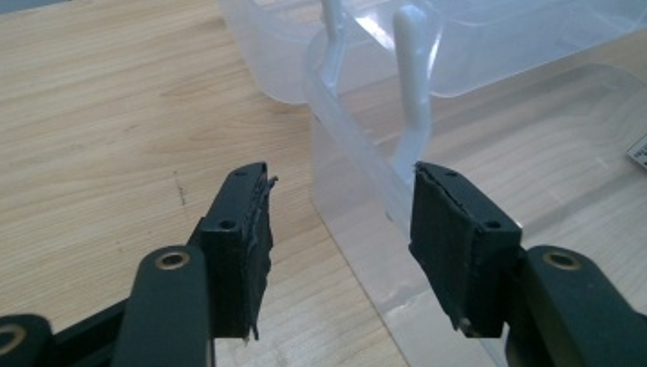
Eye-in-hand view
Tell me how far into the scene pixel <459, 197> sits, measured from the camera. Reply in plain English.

8.5 cm or so.

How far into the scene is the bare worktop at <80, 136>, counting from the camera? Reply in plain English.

It's about 27.4 cm away.

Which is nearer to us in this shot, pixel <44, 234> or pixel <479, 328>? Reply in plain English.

Pixel <479, 328> is nearer.

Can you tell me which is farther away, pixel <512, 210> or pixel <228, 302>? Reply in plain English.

My answer is pixel <512, 210>.

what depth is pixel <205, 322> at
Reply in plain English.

That's 5.5 cm.

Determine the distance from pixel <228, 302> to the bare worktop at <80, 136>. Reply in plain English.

Looks like 26.0 cm.

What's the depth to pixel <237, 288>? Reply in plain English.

Around 7.5 cm.

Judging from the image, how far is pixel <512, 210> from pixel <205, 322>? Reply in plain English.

That's roughly 24.5 cm.

